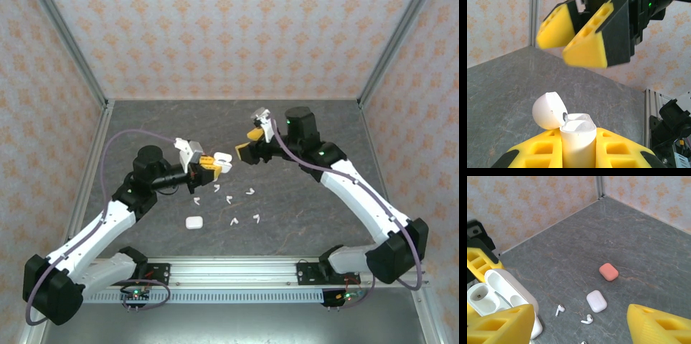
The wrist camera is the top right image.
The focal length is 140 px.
Question: Between the lid near (549, 110) and the charging case near (577, 140), what's the distance?
Answer: About 0.8 inches.

Question: does the spot at (532, 25) sit closer to the lens than the lid near (549, 110) does
Answer: No.

Question: Is the spot at (637, 90) at less than 40 inches from the camera?
Answer: Yes.

Question: What's the distance to the charging case near (577, 140) from the camera position?
Answer: About 2.7 inches.

Question: Judge whether the spot at (505, 122) lies more than 40 inches away from the camera.
Answer: No.

